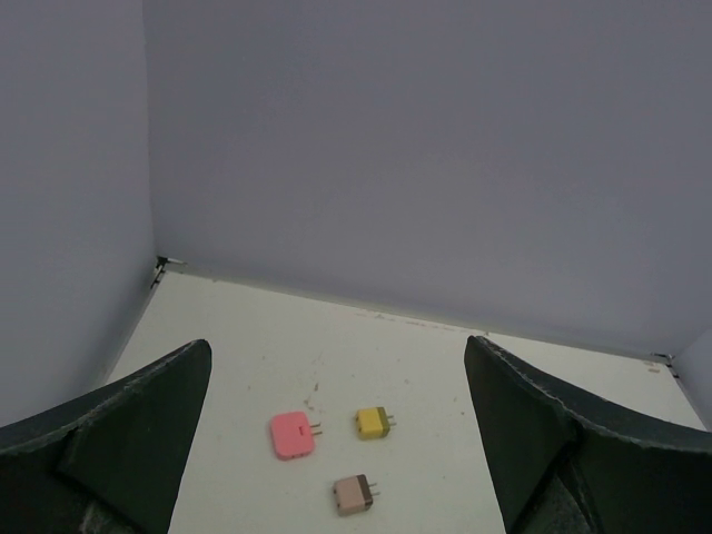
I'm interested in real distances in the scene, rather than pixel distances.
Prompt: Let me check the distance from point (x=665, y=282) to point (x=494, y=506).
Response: ~58.3 centimeters

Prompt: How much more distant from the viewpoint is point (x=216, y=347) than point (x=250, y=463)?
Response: ~12.7 centimeters

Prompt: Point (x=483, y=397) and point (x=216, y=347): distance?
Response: ~66.4 centimeters

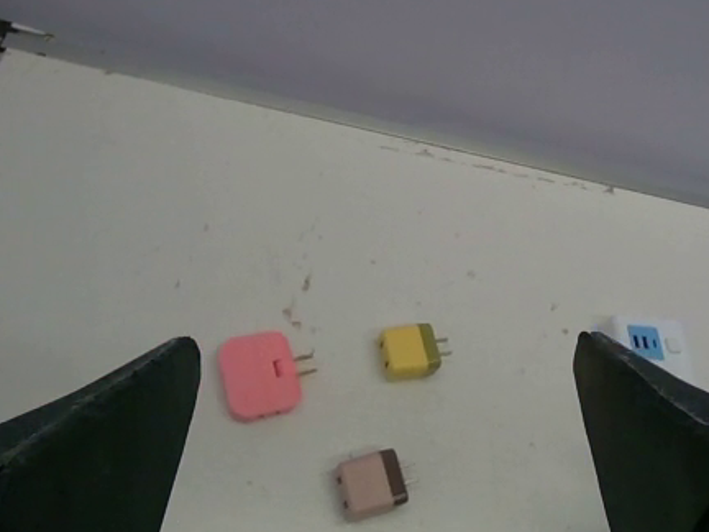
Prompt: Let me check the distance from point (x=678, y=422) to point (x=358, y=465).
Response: ~41.0 centimeters

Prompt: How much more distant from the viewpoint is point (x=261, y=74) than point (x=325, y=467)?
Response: ~19.6 centimeters

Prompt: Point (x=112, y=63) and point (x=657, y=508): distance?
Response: ~68.4 centimeters

